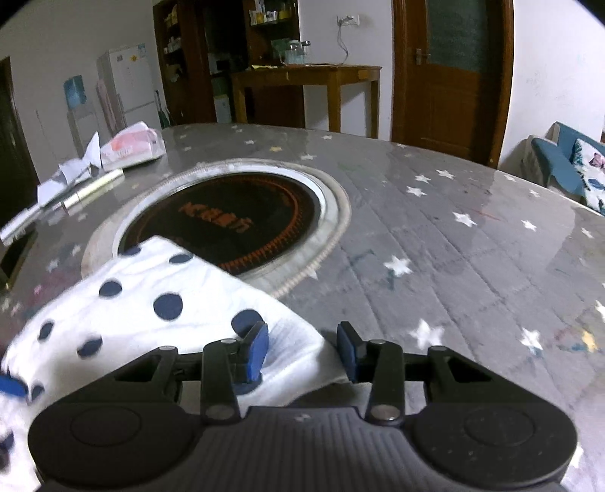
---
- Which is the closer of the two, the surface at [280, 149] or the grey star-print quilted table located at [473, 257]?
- That's the grey star-print quilted table located at [473, 257].
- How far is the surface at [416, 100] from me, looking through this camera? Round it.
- It's about 1.83 m away.
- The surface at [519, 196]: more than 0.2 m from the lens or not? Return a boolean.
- true
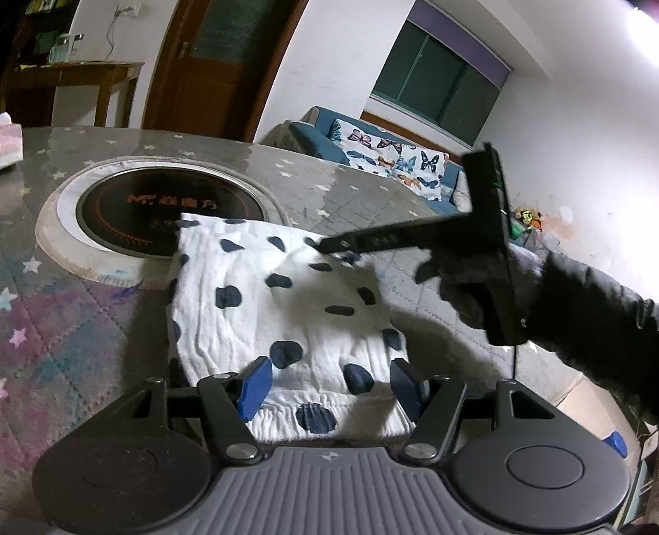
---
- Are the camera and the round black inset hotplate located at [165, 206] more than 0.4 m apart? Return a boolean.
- false
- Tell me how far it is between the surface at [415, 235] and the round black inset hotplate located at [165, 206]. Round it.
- Roughly 0.27 m in a straight line.
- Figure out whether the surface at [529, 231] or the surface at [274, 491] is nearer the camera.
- The surface at [274, 491] is nearer the lens.
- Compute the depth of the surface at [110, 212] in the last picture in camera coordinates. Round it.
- The camera is 0.25 m from the surface at [110, 212] in the last picture.
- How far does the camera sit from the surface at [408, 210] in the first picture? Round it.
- Roughly 0.28 m.
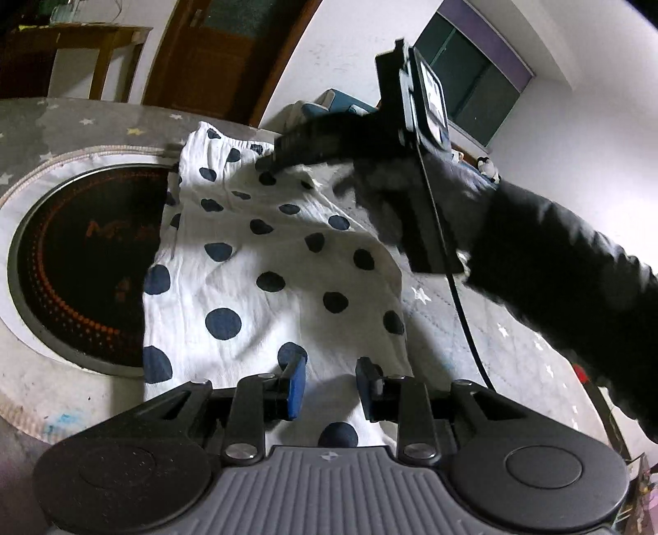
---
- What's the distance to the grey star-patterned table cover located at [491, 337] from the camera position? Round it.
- Depth: 0.32 m.
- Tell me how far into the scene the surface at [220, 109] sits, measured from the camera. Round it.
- Estimated at 1.88 m.
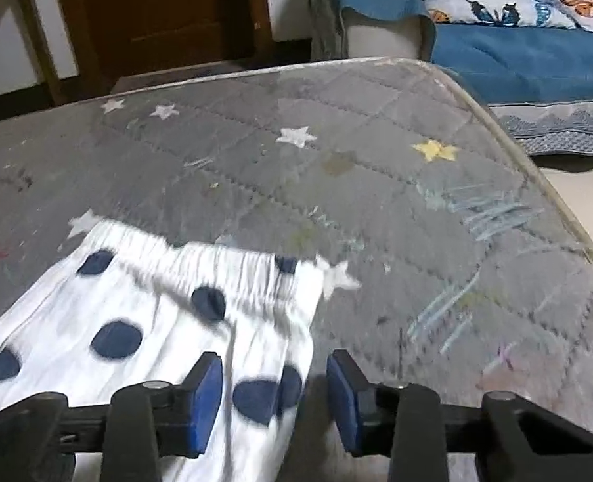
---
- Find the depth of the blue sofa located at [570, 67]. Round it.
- Roughly 1.19 m.
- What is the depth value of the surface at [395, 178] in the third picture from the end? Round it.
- Roughly 2.20 m.
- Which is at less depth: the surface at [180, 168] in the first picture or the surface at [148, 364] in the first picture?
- It looks like the surface at [148, 364] in the first picture is nearer.
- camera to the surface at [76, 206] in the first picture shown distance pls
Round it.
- The depth is 0.38 m.
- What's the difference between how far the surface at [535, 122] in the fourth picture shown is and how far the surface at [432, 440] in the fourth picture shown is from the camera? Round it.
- About 1.15 m further away.
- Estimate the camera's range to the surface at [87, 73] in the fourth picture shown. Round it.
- Depth: 1.93 m.
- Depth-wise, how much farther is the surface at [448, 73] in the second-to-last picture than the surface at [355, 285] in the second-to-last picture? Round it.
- 2.21 m more distance.
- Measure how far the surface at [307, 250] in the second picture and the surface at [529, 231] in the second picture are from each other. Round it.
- Close to 3.07 m.
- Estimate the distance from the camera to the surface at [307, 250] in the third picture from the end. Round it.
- It's about 0.27 m away.
